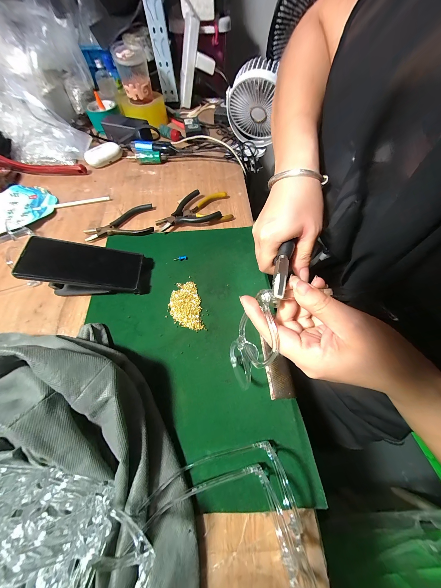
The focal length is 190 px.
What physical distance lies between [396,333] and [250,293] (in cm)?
20.6

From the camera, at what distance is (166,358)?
0.28m

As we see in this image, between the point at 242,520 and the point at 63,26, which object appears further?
the point at 63,26

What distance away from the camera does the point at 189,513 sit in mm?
199

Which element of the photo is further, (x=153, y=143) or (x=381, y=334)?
(x=153, y=143)

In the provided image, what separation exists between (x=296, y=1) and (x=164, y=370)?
0.97m

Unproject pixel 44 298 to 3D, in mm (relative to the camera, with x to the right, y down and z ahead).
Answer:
(-304, 8, 322)

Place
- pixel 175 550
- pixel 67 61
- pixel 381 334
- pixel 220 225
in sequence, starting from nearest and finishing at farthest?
1. pixel 381 334
2. pixel 175 550
3. pixel 220 225
4. pixel 67 61

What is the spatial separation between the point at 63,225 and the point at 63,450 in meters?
0.42

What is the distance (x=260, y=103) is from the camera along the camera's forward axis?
1.338 feet

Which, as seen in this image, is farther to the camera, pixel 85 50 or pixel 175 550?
pixel 85 50

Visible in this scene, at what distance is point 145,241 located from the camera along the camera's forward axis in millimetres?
377

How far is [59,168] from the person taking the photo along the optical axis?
460 mm

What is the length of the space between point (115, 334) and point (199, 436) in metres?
0.19

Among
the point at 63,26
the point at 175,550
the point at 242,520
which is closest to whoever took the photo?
the point at 175,550

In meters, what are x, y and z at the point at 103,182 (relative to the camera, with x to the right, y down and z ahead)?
(-0.292, -0.279, 0.464)

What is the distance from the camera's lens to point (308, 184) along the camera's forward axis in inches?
6.70

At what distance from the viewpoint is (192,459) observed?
0.23m

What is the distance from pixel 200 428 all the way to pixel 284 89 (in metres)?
0.42

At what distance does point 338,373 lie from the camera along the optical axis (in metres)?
0.13

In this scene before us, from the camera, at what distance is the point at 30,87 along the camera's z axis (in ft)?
1.59

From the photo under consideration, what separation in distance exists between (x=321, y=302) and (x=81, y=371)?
0.24m

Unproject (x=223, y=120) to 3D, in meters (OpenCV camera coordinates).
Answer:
(0.009, -0.528, 0.566)
